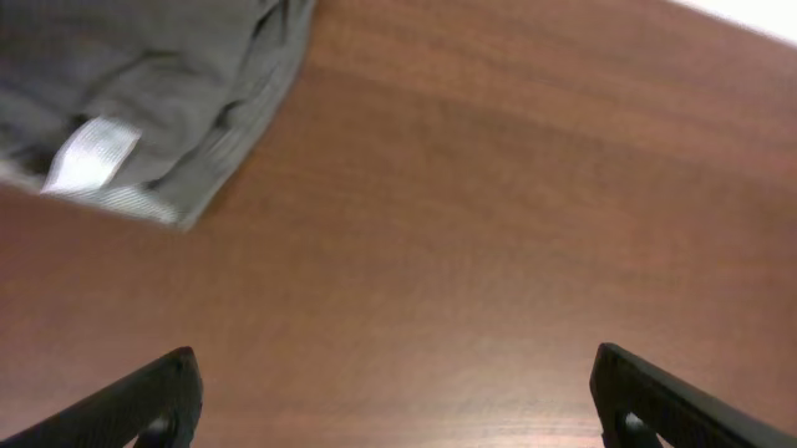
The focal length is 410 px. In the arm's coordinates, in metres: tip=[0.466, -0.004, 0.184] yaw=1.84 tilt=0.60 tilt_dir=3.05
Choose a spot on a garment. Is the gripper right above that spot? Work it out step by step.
Garment: pixel (178, 67)
Where the gripper would land: (333, 300)
Gap right in the picture ≈ -0.091 m
Gap up in the picture ≈ 0.131 m
Picture right, in the arm's axes = (cos(yaw), sin(yaw)) = (cos(1.84), sin(1.84)) = (-0.266, 0.964)
Picture up, in the arm's axes = (-sin(yaw), cos(yaw)) = (-0.964, -0.266)
Move = gap right * picture right + gap up * picture up = -0.091 * (-0.266, 0.964) + 0.131 * (-0.964, -0.266) = (-0.102, -0.123) m
Goal = tip + move = (0.466, -0.004) + (-0.102, -0.123) = (0.364, -0.127) m
Distance to move = sqrt((-0.102)^2 + (-0.123)^2) = 0.160 m
Lined up (within 0.02 m)? 0.160 >= 0.02, so no
